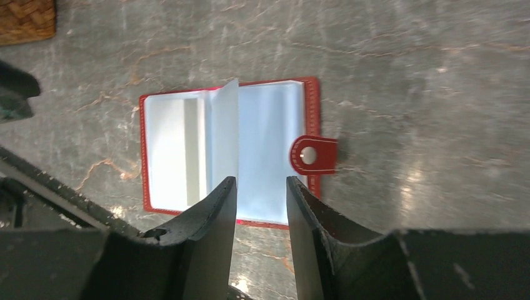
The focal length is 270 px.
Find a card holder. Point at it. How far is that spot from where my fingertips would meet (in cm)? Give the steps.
Where the fingertips would meet: pixel (261, 182), depth ≈ 14.9 cm
Card holder: pixel (238, 130), depth ≈ 19.5 cm
Forward = object depth - fingertip depth = 19.5 - 14.9 = 4.6 cm
Right of the fingertips ≈ -1.7 cm
Down from the fingertips ≈ -3.2 cm
Distance = sqrt(forward^2 + right^2 + down^2) = sqrt(4.6^2 + (-1.7)^2 + (-3.2)^2) = 5.9 cm
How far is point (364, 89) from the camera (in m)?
0.167
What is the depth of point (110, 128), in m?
0.261
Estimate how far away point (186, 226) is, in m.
0.079
